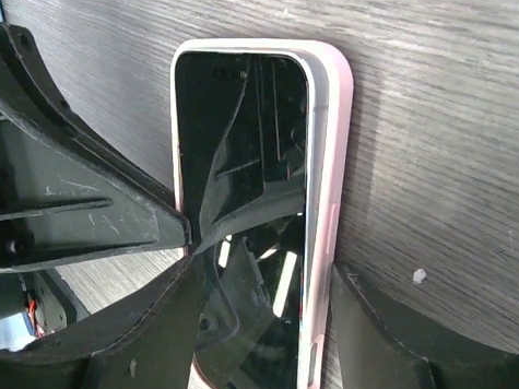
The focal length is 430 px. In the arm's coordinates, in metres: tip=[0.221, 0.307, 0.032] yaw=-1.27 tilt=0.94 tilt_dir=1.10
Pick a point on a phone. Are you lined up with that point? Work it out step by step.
Phone: pixel (262, 105)
Going straight down, the gripper lands at: (280, 265)
Offset right in the picture ≈ -0.006 m
Offset up in the picture ≈ 0.056 m
Picture right, in the arm's axes = (cos(yaw), sin(yaw)) = (cos(-1.27), sin(-1.27)) = (0.296, -0.955)
Picture up, in the arm's axes = (-sin(yaw), cos(yaw)) = (0.955, 0.296)
Move = offset right * picture right + offset up * picture up = -0.006 * (0.296, -0.955) + 0.056 * (0.955, 0.296) = (0.052, 0.022) m
Goal = tip + move = (0.221, 0.307) + (0.052, 0.022) = (0.273, 0.329) m
Distance to move = sqrt(0.052^2 + 0.022^2) = 0.056 m
Lined up (within 0.02 m)? 0.056 >= 0.02, so no
